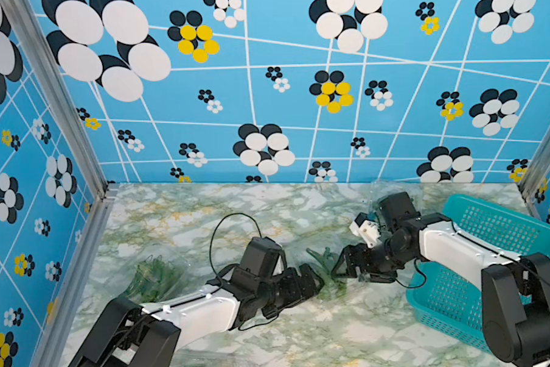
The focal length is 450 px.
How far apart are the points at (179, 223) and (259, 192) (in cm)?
22.8
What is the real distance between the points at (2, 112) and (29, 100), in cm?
9.9
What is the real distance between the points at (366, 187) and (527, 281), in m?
0.65
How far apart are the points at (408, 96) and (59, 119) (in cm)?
82.1
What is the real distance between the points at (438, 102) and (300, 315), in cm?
60.4
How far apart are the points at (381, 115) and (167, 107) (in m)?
0.52
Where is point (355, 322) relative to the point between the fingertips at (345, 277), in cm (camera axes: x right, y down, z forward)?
2.0, 9.7, -2.0
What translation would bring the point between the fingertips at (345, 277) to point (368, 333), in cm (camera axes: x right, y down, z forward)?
4.5, 11.7, -3.2
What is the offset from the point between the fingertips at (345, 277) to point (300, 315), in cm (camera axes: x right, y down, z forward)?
-10.0, 8.4, -0.5
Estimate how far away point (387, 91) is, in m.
1.05
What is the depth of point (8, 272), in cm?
87.9
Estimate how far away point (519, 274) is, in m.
0.61
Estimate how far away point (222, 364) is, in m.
0.92
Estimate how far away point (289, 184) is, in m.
1.23
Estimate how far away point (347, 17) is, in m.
0.92
